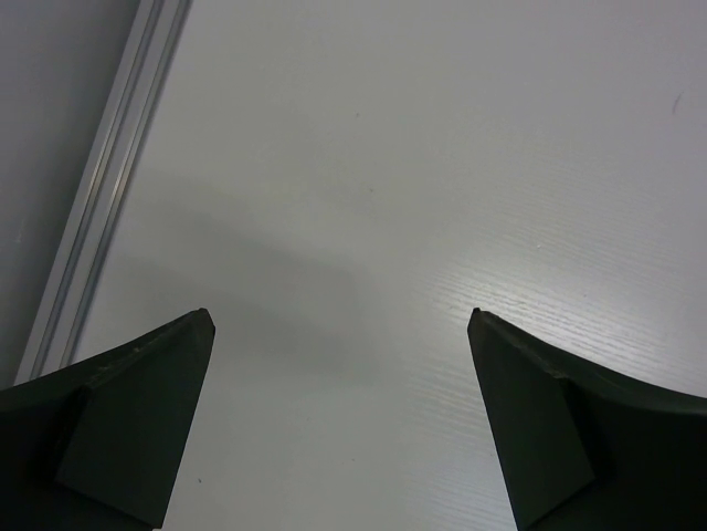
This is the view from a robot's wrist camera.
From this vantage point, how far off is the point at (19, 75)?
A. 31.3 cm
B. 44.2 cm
A
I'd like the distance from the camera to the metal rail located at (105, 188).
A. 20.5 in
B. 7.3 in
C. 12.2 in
C
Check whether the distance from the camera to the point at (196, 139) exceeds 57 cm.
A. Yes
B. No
B
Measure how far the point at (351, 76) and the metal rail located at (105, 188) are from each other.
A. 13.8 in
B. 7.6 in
B
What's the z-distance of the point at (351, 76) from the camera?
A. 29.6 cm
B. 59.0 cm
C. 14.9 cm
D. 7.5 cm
A
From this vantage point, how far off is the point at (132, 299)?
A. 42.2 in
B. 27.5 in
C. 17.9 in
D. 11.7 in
D
